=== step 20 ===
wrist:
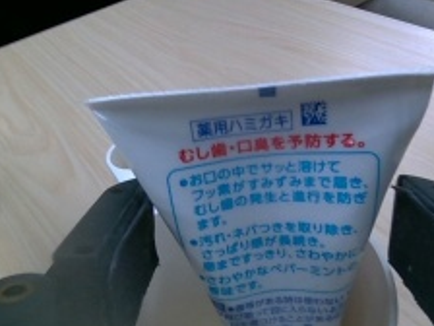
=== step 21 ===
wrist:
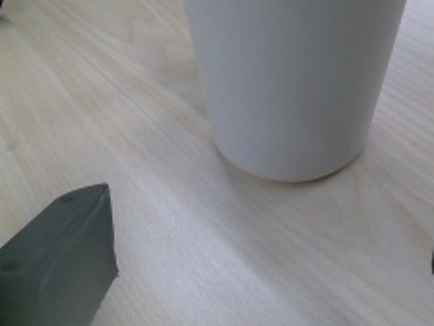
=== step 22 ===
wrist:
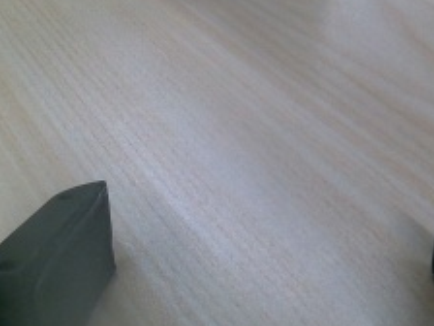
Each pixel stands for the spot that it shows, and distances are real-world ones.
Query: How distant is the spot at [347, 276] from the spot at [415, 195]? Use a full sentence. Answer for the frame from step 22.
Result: The spot at [347, 276] lies at a distance from the spot at [415, 195] of about 1.2 inches.
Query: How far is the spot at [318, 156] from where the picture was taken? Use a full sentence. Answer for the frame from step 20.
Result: The range from the camera to the spot at [318, 156] is 2.5 inches.
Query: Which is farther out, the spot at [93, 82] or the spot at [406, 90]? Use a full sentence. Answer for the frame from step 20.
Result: Comparing the spot at [93, 82] with the spot at [406, 90], the object at greater depth is the spot at [93, 82].
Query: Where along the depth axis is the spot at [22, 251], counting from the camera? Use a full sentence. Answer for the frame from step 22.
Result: Measured from the camera, the spot at [22, 251] is 2.6 inches away.
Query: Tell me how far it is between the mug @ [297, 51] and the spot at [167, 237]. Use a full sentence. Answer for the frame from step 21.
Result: In the real scene, the mug @ [297, 51] and the spot at [167, 237] are separated by 3.4 inches, point to point.
